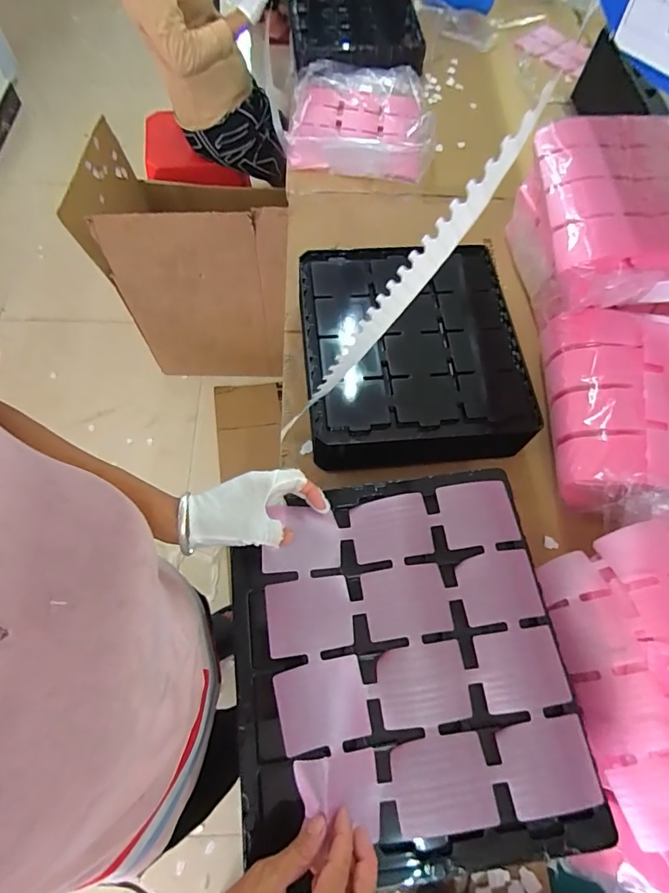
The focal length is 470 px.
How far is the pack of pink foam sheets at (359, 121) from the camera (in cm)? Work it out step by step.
Endpoints: (288, 124), (433, 123)
Actual size ≈ 35.2 cm
Size in the image = √((433 - 288)² + (124 - 123)²) = 145 px
Distance = focal length · actual size / size in the image = 470 · 35.2 / 145 = 114.1 cm
